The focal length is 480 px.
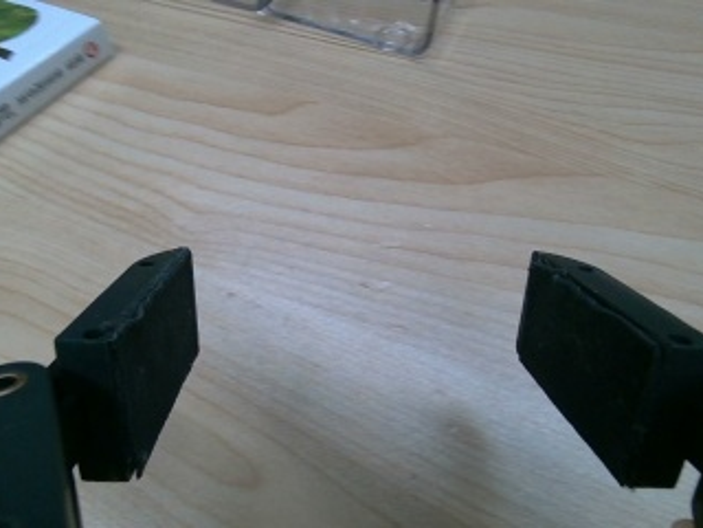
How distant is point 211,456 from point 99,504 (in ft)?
0.092

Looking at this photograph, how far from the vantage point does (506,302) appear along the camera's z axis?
0.464 ft

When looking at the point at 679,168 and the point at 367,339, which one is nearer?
the point at 367,339

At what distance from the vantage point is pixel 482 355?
0.435 ft

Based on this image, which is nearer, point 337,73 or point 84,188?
point 84,188

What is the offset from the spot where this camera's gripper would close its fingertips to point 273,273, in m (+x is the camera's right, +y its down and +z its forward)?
(-0.025, -0.003, 0.033)

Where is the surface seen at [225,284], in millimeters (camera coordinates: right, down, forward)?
(-39, 6, 144)

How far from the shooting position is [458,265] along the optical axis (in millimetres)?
149

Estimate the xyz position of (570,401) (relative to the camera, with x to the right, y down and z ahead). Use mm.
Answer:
(38, 24, 85)

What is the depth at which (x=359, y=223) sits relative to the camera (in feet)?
0.516

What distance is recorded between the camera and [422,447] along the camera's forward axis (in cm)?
11.9

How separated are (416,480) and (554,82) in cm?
16.3

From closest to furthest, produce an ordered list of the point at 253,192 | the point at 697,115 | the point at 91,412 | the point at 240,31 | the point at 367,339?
the point at 91,412
the point at 367,339
the point at 253,192
the point at 697,115
the point at 240,31

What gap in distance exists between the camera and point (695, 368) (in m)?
0.067

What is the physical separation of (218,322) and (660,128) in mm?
172

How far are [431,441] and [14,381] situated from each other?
9.2 centimetres

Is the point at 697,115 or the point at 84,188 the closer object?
the point at 84,188

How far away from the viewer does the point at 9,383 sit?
2.38 inches

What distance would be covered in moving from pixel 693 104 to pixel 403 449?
173mm

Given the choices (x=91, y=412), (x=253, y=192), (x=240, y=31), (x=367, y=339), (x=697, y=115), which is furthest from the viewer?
(x=240, y=31)

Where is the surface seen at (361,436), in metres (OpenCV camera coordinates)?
(0.002, 0.043, 0.120)

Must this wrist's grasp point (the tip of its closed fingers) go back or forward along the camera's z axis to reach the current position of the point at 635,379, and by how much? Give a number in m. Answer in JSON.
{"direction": "back", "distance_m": 0.042}

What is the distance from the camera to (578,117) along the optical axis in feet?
0.609

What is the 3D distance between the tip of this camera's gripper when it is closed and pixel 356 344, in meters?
0.026

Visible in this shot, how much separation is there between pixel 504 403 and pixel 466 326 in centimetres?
2.3

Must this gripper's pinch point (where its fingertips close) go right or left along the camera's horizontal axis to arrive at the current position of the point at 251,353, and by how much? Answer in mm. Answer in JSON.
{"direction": "left", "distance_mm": 29}

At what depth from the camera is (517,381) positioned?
0.129 meters
